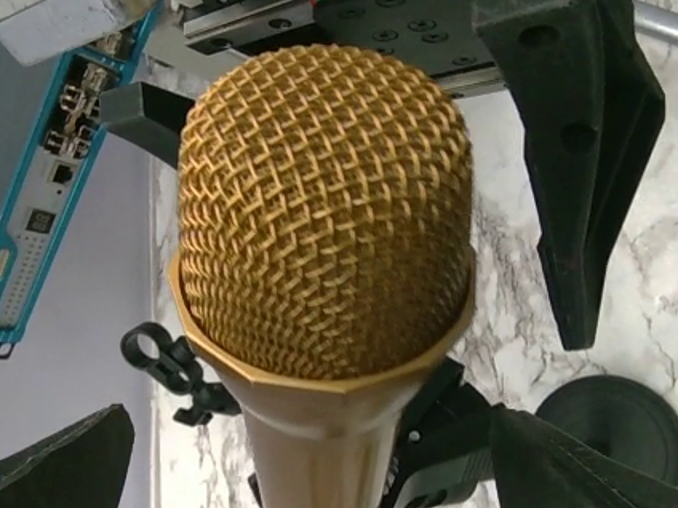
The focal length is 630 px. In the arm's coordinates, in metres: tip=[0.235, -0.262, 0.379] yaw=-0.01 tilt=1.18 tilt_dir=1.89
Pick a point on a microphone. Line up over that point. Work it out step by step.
Microphone: at (325, 261)
Going straight down, the gripper lands at: (429, 437)
Offset right in the picture ≈ 0.051 m (measured in the arm's xy plane; from this camera angle, the point appears left of the landing spot)
Offset up in the picture ≈ 0.015 m
Picture right, in the arm's axes = (cos(yaw), sin(yaw)) = (cos(-0.01), sin(-0.01)) = (1.000, -0.010)
Picture up, in the arm's axes = (-sin(yaw), cos(yaw)) = (0.010, 1.000)
Move = offset right × picture right + offset up × picture up = 0.051 × (1.000, -0.010) + 0.015 × (0.010, 1.000) = (0.051, 0.014) m
Target = tip + move = (0.235, -0.262) + (0.051, 0.014) = (0.286, -0.248) m
Distance to move = √(0.051² + 0.014²) = 0.053 m
Lined up before the move (within 0.02 m)? 0.053 ≥ 0.02, so no
